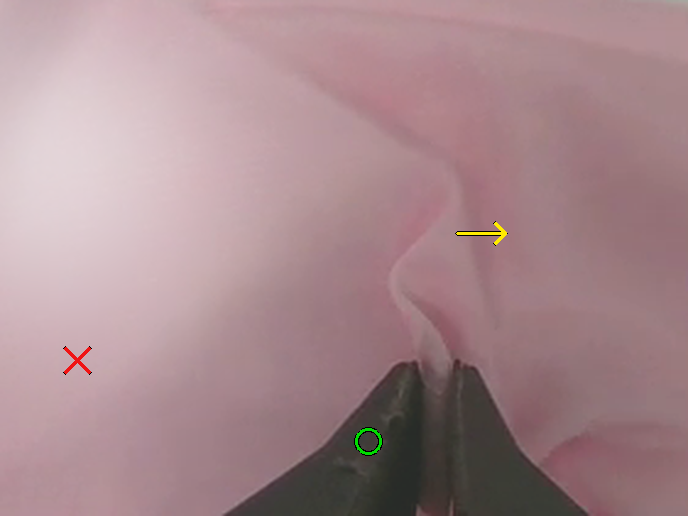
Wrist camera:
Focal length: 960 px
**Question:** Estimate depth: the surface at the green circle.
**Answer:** 11.0 centimetres

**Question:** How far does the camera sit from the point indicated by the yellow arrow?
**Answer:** 16.3 centimetres

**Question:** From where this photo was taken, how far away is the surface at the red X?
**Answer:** 17.1 centimetres

